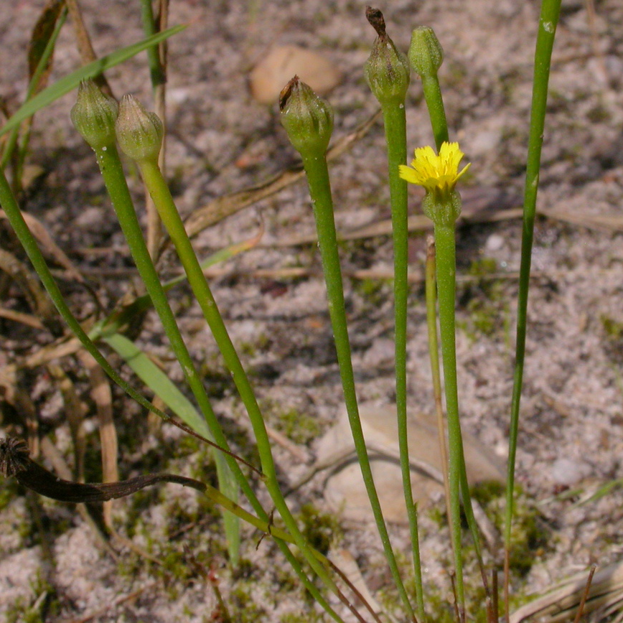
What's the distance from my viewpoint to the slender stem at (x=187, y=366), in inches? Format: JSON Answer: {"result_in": 7.5}
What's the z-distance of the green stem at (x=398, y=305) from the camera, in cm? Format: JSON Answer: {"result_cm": 18.4}
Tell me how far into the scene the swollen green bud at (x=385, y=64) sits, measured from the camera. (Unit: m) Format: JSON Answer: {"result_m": 0.165}
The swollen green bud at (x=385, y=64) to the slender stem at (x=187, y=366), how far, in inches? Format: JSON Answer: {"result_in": 2.3}
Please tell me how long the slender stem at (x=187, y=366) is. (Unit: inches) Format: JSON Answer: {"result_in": 3.1}
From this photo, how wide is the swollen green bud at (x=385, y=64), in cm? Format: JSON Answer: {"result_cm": 0.6}
